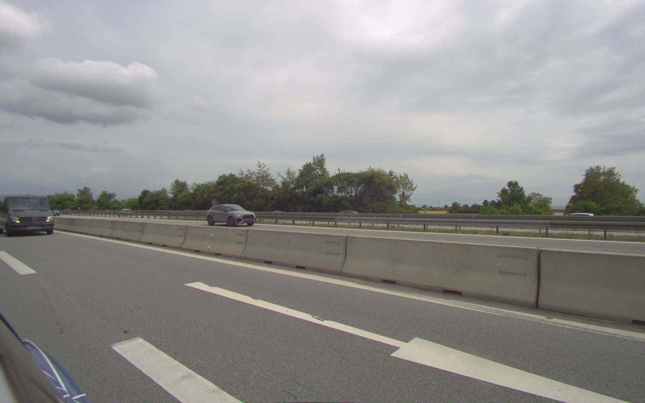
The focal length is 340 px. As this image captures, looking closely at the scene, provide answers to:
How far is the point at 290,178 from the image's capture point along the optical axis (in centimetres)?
7654

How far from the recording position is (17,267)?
8.42 m

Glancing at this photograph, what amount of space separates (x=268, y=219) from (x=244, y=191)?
53.0m

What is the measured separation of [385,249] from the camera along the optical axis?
21.4 feet

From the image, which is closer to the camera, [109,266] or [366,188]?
[109,266]

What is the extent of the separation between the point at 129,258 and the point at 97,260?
2.85 feet

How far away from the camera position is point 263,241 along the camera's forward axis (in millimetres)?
8923

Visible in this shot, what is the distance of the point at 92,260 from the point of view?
9.42 meters

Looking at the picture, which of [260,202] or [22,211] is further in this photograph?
[260,202]

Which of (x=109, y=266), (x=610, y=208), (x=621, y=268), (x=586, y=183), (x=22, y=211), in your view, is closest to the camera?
(x=621, y=268)

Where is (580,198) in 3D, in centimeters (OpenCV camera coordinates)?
(4586, -28, 5840)

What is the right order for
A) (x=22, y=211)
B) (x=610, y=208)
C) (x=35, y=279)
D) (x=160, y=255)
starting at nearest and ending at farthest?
(x=35, y=279) → (x=160, y=255) → (x=22, y=211) → (x=610, y=208)

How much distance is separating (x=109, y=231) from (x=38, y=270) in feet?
30.6

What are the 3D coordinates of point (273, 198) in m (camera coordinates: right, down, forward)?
(-9.29, -0.33, 70.49)

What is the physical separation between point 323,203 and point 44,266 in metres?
47.2

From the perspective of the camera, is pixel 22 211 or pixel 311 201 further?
pixel 311 201

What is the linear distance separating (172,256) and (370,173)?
1796 inches

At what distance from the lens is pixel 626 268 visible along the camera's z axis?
167 inches

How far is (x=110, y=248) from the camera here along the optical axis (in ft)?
40.2

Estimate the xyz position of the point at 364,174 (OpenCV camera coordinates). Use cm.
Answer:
(779, -411, 5574)

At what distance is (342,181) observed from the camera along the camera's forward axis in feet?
186

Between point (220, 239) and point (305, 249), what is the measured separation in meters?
3.55

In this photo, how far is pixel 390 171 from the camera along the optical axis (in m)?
59.9
